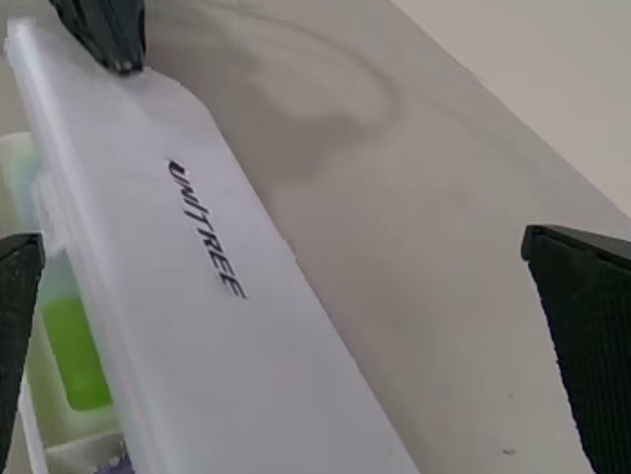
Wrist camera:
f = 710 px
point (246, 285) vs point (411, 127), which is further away Point (411, 127).
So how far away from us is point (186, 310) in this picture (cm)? Approx. 18.9 centimetres.
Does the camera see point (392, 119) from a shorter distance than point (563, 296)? No.
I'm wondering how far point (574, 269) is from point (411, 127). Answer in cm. Approx. 26.1 centimetres.
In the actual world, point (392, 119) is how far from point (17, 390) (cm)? Approx. 28.6 centimetres.
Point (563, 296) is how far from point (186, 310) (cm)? Approx. 11.4 centimetres.
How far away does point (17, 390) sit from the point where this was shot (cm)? Approx. 8.7 centimetres.
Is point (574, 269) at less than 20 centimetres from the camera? Yes.
